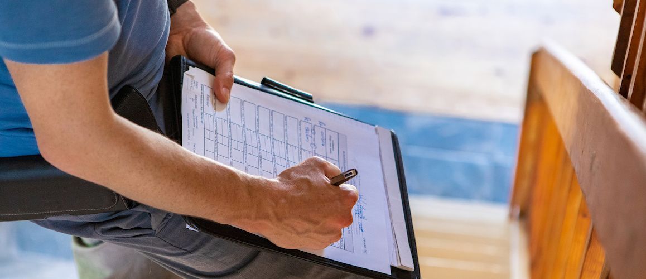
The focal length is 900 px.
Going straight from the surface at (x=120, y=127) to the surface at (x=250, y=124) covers 231 mm.
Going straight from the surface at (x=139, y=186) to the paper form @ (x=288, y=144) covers 236 mm.
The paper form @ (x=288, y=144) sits 1003 mm from the camera.
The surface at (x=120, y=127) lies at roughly 786 mm from the camera.
